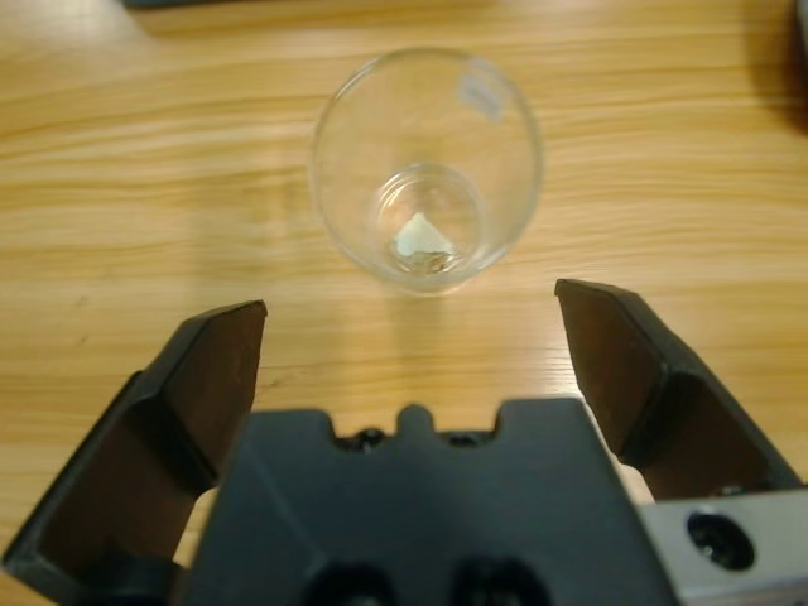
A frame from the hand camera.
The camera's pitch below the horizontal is 84°.
